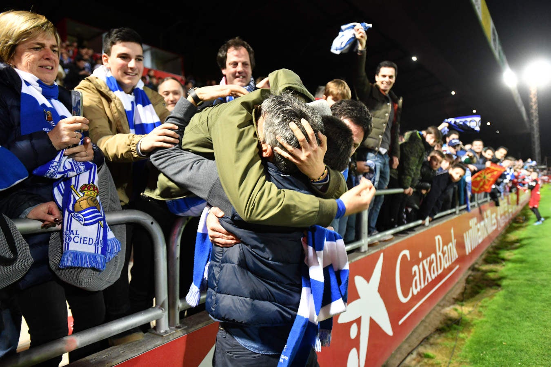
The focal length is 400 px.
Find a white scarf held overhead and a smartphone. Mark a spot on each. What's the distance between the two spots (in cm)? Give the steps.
White scarf held overhead: pixel (346, 38), depth ≈ 258.1 cm
Smartphone: pixel (76, 106), depth ≈ 127.7 cm
Gap across the image ≈ 131.3 cm
Depth gap = 258.1 - 127.7 = 130.4 cm
Distance = √(gap across the image² + depth gap²) = √(131.3² + 130.4²) = 185.1 cm
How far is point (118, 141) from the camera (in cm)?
139.3
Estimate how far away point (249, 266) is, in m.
1.087
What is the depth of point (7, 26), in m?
1.186
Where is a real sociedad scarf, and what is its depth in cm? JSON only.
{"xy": [69, 182], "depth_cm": 116.3}
